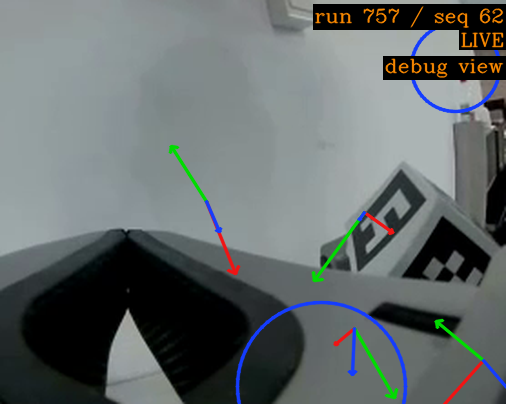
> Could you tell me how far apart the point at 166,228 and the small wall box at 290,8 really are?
40.0cm
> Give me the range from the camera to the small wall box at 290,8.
40.7cm
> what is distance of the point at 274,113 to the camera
45.8cm
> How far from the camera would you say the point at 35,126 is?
23.8cm
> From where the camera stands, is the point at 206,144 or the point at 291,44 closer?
the point at 206,144
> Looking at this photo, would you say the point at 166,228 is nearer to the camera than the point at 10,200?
no
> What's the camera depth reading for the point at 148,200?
34.7cm
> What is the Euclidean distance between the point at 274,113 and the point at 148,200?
24.9cm
